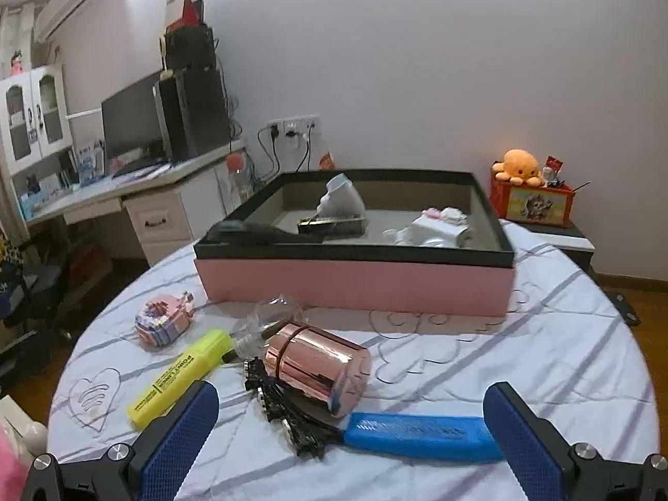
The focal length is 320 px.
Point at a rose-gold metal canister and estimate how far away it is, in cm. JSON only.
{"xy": [319, 363], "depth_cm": 17.0}
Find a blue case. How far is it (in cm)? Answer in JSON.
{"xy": [433, 437], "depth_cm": 15.1}
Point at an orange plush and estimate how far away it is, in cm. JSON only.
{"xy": [519, 165], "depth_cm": 96.0}
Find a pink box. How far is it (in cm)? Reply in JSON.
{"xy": [364, 272], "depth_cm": 24.3}
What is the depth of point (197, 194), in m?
1.012
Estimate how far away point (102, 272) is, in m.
1.842
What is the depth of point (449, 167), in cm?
121.1
